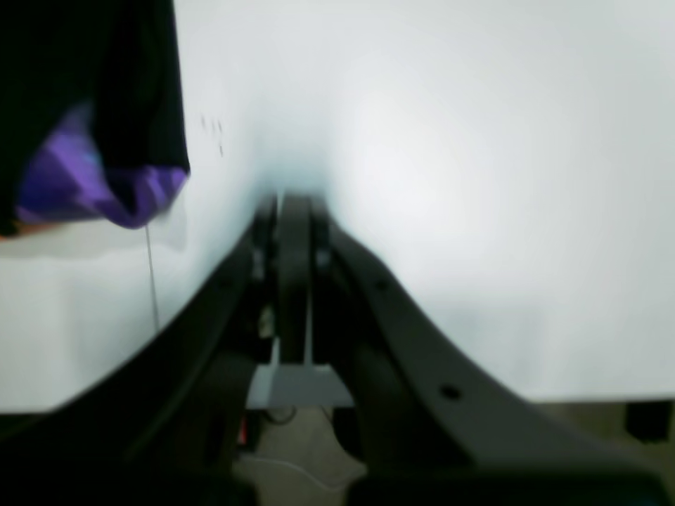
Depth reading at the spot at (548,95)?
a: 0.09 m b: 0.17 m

b

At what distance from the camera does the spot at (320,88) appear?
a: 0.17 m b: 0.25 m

a

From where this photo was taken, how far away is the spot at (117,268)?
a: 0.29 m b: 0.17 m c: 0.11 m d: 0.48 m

b

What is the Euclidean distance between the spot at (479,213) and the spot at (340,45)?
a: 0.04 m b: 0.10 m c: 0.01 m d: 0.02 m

b

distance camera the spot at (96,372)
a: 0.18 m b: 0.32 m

a

